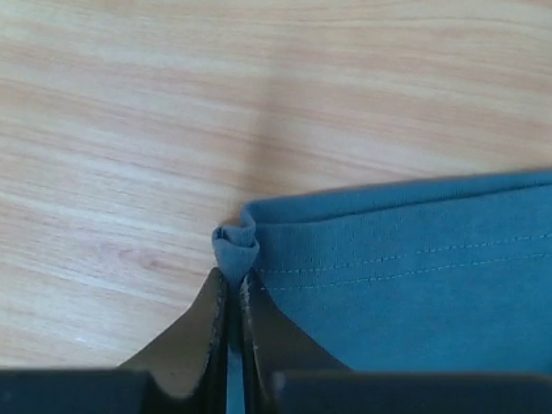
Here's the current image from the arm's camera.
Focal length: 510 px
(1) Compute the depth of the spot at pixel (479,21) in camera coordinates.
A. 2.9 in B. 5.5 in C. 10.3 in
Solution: B
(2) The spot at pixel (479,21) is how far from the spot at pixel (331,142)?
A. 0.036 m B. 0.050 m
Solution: B
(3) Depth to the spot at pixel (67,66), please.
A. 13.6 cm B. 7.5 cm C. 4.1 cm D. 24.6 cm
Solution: A
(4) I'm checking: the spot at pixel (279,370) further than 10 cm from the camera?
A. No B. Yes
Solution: A
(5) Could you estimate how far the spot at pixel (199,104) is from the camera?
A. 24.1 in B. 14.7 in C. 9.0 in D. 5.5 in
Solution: D
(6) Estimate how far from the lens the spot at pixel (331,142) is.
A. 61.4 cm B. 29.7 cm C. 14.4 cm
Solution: C
